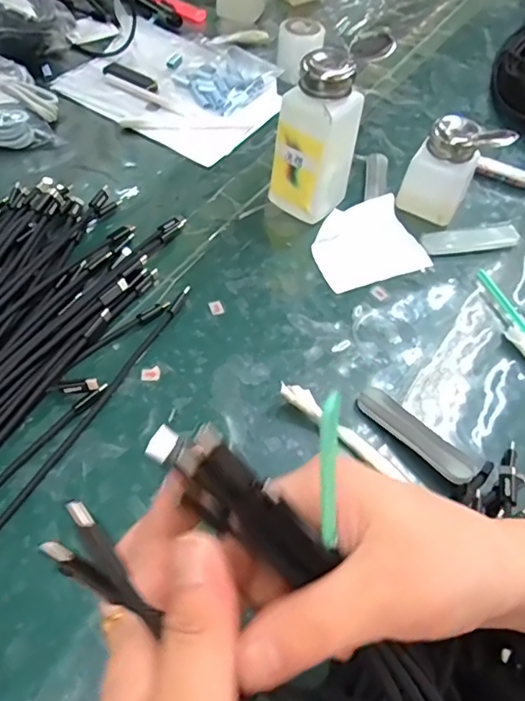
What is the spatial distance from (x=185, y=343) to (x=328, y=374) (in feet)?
0.34

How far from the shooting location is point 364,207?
1.565ft

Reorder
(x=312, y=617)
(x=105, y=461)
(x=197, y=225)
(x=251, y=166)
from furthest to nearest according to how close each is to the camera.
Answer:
(x=251, y=166), (x=197, y=225), (x=105, y=461), (x=312, y=617)

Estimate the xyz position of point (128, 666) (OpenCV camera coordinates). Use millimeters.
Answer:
(-37, 86, 145)

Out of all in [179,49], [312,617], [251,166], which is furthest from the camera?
[179,49]

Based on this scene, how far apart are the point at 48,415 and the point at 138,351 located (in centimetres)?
7.4

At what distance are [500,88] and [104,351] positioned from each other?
0.54 meters

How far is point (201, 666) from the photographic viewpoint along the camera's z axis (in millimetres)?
138

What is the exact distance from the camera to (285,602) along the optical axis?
15.7cm

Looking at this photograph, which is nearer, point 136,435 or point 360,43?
point 136,435

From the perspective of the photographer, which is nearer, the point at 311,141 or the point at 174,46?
the point at 311,141

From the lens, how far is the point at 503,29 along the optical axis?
28.91 inches

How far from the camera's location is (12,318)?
37.3 cm

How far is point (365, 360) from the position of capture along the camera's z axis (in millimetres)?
387

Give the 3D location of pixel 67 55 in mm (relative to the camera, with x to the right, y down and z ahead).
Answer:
(-225, -340, 615)

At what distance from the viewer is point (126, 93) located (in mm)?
563

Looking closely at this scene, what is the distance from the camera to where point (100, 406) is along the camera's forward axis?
34.9cm

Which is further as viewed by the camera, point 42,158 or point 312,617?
point 42,158

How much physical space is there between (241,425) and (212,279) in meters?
0.13

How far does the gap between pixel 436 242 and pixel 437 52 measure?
35.4 centimetres

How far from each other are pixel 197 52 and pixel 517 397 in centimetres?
50.5

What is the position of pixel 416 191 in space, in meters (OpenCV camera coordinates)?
(0.135, -0.140, 0.470)

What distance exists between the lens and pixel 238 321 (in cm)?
40.1
